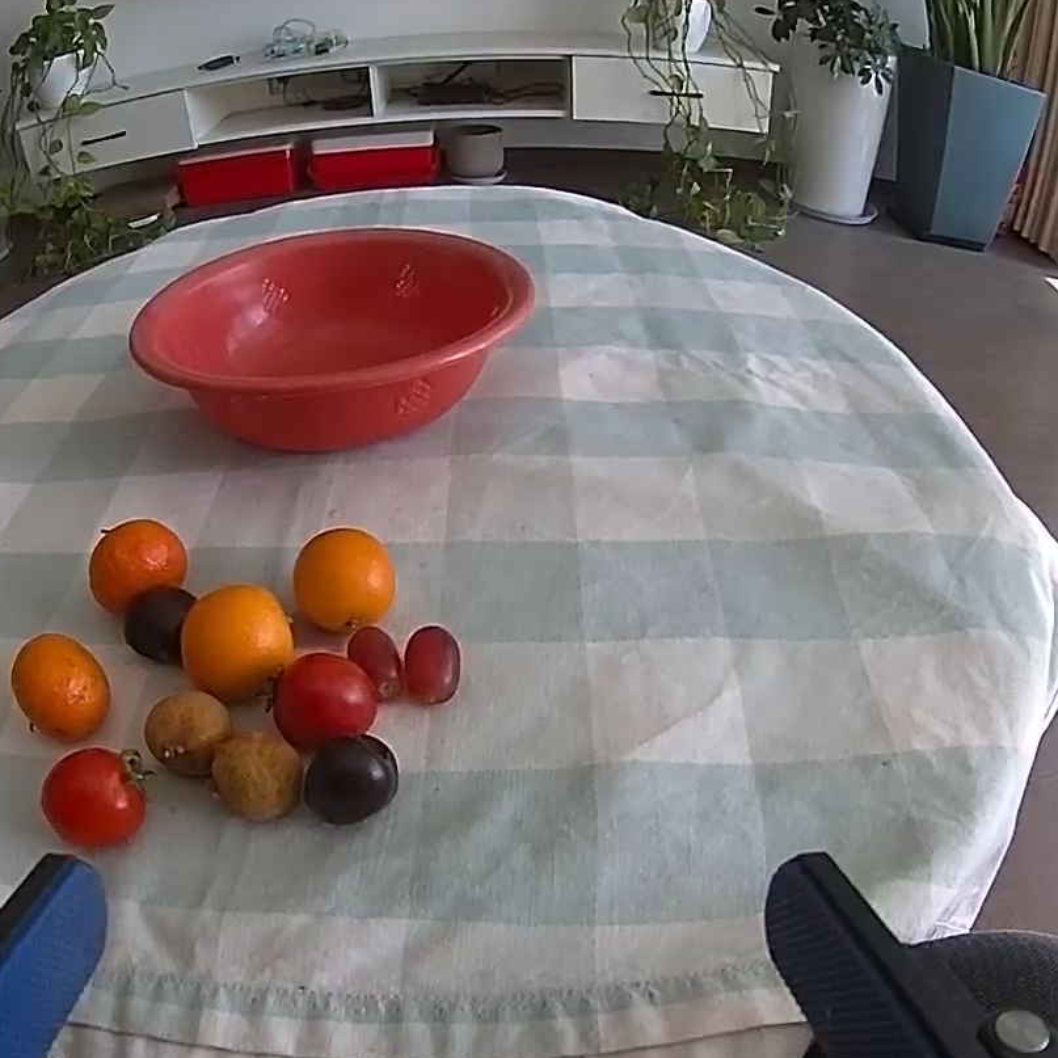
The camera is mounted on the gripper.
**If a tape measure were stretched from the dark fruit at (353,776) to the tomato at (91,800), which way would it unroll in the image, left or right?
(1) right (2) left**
2

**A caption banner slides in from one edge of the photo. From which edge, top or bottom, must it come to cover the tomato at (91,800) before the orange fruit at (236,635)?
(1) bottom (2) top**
1

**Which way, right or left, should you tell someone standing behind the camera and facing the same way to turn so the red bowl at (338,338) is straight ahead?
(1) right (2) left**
2

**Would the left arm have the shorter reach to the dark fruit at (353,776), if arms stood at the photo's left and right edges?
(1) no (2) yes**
2

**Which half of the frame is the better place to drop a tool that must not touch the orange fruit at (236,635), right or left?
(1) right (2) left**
1

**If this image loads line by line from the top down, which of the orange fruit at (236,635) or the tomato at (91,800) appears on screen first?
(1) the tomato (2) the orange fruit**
2

